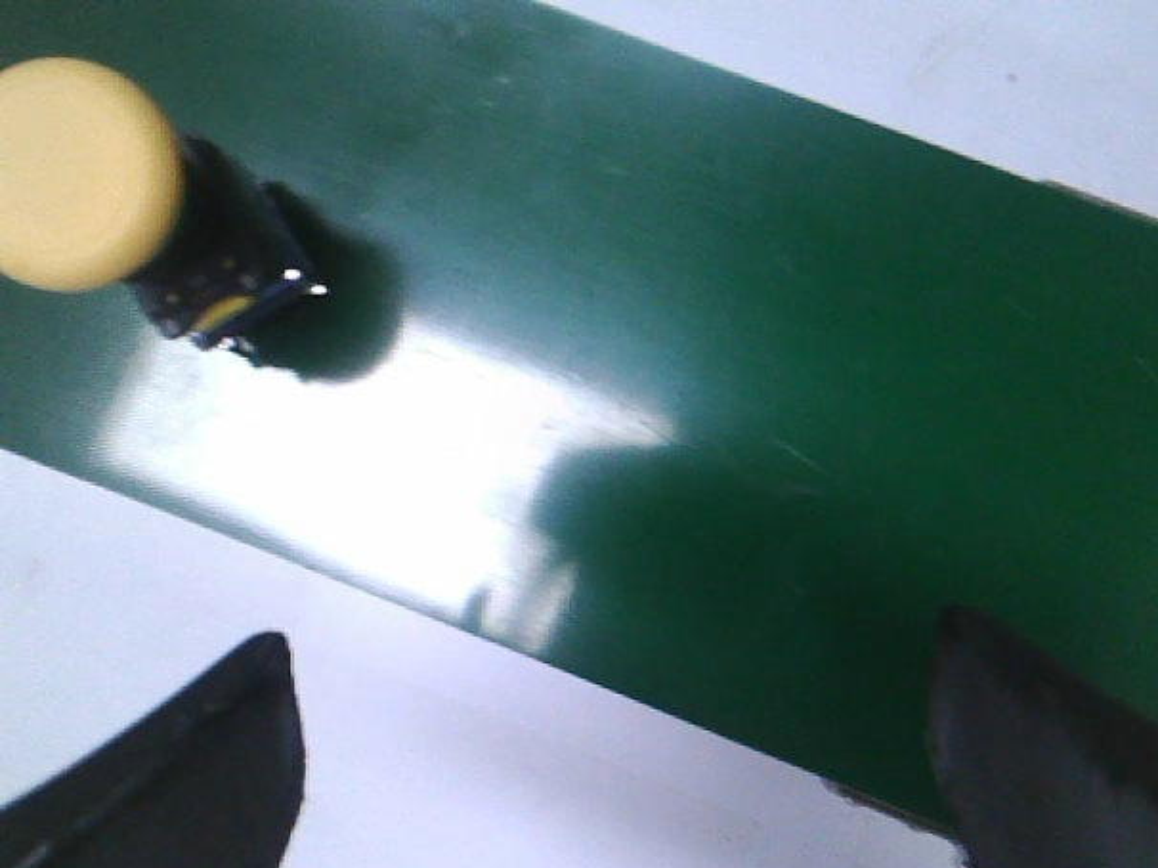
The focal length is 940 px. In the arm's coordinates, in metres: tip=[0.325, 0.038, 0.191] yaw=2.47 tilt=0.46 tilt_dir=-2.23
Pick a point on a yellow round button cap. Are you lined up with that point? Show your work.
Yellow round button cap: at (90, 163)
Where the gripper would land: (629, 619)
Error right in the image ≈ -0.085 m
Error up in the image ≈ 0.082 m
Image right, in the arm's axes = (cos(yaw), sin(yaw)) = (cos(2.47), sin(2.47)) = (-0.783, 0.622)
Image up, in the arm's axes = (-sin(yaw), cos(yaw)) = (-0.622, -0.783)
Move = error right × image right + error up × image up = -0.085 × (-0.783, 0.622) + 0.082 × (-0.622, -0.783) = (0.016, -0.117) m
Target = tip + move = (0.325, 0.038) + (0.016, -0.117) = (0.341, -0.079) m
Distance to move = √(0.016² + (-0.117)²) = 0.118 m
Lined up (within 0.02 m)? 0.118 ≥ 0.02, so no
